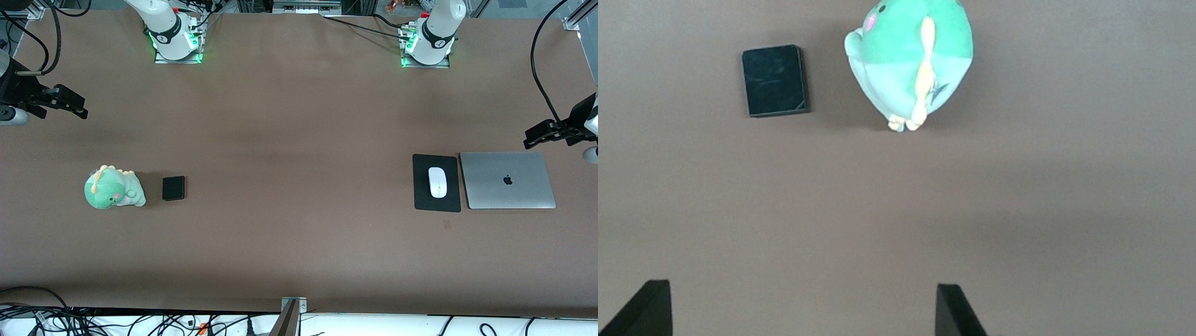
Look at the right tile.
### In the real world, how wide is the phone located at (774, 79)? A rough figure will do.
8 centimetres

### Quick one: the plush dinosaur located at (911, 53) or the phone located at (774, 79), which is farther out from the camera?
the phone

